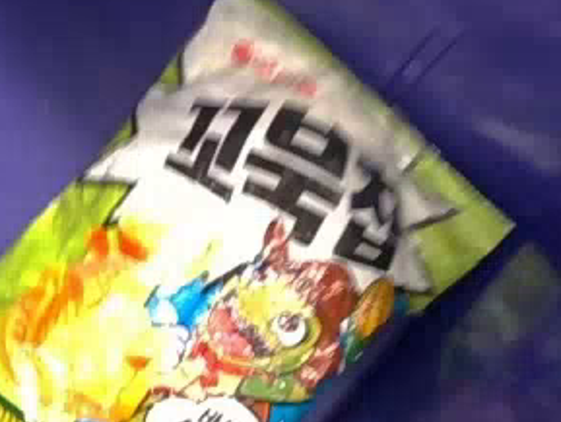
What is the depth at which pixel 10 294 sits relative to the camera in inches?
11.75

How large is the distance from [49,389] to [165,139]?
115mm

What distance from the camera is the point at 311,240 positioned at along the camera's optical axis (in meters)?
0.315

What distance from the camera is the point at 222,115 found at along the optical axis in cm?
32.9

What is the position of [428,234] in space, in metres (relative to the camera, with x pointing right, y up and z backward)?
(0.063, -0.010, -0.343)

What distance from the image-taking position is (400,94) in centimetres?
35.5

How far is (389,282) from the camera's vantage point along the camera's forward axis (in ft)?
1.059

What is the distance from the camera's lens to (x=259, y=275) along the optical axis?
306 millimetres

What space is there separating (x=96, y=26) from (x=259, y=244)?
0.142 metres

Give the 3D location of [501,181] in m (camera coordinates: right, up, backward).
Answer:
(0.096, 0.013, -0.356)

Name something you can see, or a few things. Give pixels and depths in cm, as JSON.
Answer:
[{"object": "snack bag", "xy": [198, 321], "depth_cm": 29.7}]

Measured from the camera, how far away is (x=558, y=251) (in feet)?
0.998

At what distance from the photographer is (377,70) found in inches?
13.96

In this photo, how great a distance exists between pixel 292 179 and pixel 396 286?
0.062 m

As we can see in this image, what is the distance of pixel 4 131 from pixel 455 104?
202 millimetres
